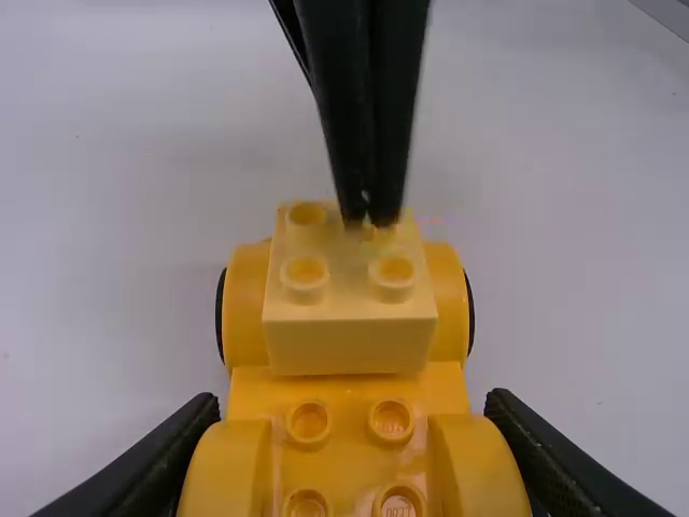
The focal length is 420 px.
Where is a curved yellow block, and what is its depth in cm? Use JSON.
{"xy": [477, 481], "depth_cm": 7.0}
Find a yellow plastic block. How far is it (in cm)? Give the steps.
Pixel: (350, 302)
Edges: (266, 288), (432, 288)
Size in pixels = 432 - 266 = 166 px
True size: about 3.3 cm
Distance = focal length * true size / size in pixels = 420 * 3.3 / 166 = 8.3 cm
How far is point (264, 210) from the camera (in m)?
0.159
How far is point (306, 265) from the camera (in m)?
0.085
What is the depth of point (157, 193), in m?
0.164
